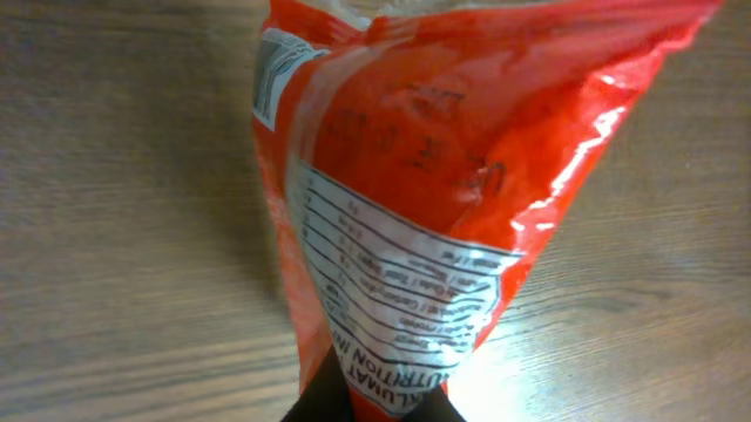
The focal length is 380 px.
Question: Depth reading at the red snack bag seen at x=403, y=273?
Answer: 5.9 centimeters.

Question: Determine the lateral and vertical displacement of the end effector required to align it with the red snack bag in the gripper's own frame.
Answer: Right: 0.5 centimeters, up: 3.8 centimeters.

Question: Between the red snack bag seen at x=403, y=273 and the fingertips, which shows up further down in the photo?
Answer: The fingertips.

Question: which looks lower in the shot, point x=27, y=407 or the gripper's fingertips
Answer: Point x=27, y=407.

